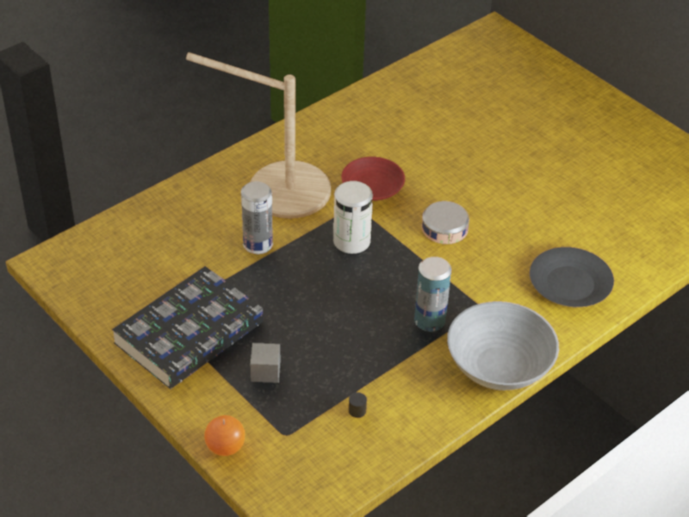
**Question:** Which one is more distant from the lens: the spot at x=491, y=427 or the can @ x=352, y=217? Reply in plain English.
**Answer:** That would be the spot at x=491, y=427.

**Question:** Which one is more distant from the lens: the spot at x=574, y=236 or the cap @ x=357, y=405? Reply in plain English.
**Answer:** That would be the spot at x=574, y=236.

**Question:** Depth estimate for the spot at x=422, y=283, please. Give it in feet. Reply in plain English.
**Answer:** It's 7 ft away.

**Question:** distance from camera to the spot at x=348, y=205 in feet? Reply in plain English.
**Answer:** That's 8 ft.

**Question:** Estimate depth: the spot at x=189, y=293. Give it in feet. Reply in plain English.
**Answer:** It's about 8 ft away.

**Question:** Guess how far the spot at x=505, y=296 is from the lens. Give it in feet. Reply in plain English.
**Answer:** It's about 8 ft away.

